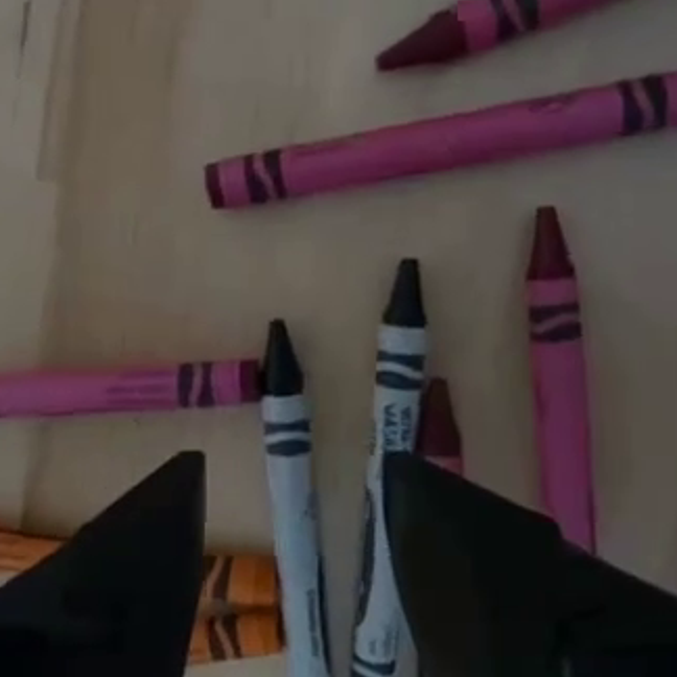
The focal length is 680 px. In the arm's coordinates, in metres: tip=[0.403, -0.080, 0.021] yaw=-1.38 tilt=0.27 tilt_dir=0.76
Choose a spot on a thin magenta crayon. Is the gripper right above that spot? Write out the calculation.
Thin magenta crayon: at (554, 287)
Spot straight below the gripper: (313, 462)
Gap right in the image ≈ 0.040 m
Gap up in the image ≈ 0.032 m
Image right, in the arm's axes = (cos(yaw), sin(yaw)) = (cos(-1.38), sin(-1.38)) = (0.190, -0.982)
Image up, in the arm's axes = (-sin(yaw), cos(yaw)) = (0.982, 0.190)
Move = gap right * image right + gap up * image up = 0.040 * (0.190, -0.982) + 0.032 * (0.982, 0.190) = (0.039, -0.033) m
Goal = tip + move = (0.403, -0.080) + (0.039, -0.033) = (0.442, -0.113) m
Length of the move = sqrt(0.039^2 + (-0.033)^2) = 0.051 m
Lined up (within 0.02 m)? 0.051 >= 0.02, so no
